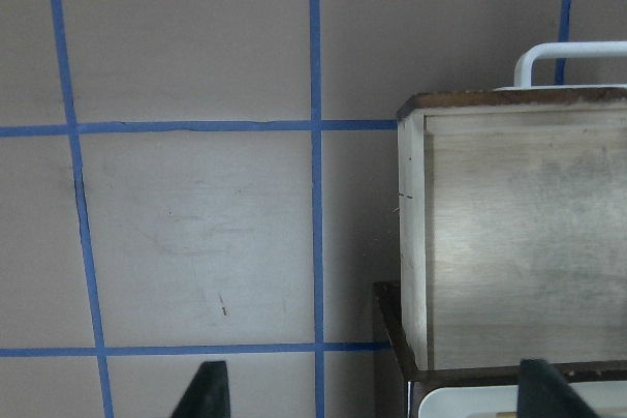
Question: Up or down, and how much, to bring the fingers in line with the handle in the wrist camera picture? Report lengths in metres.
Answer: up by 0.142 metres

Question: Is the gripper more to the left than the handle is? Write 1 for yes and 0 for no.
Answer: 1

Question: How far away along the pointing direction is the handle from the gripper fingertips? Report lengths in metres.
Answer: approximately 0.243 metres

